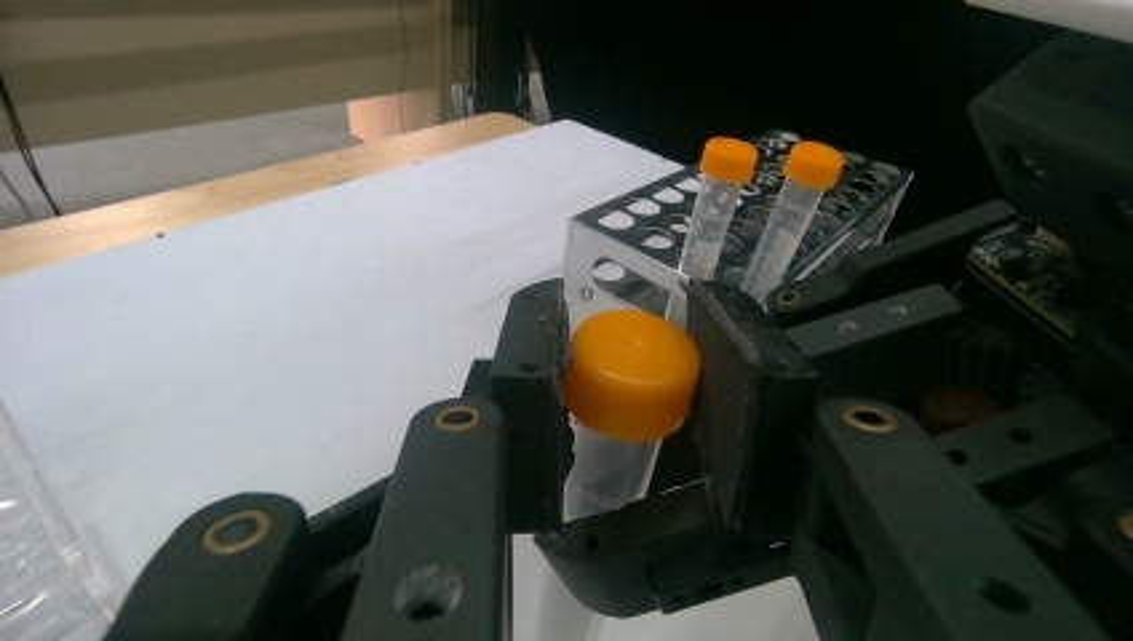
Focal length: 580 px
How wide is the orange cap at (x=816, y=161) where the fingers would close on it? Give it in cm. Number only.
2.2
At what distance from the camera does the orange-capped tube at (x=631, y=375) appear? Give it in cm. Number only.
9.4
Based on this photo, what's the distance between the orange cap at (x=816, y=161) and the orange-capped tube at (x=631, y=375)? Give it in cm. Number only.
17.2
